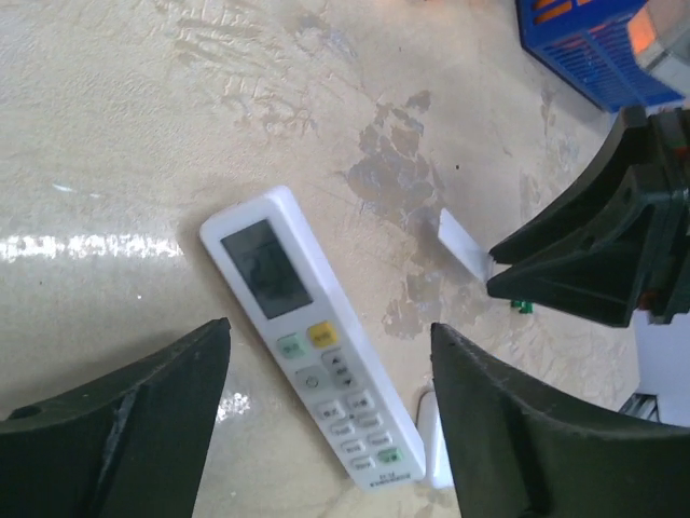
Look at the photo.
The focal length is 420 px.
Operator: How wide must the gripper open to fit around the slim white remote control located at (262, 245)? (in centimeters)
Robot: 3.8
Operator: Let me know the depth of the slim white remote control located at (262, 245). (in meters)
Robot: 0.155
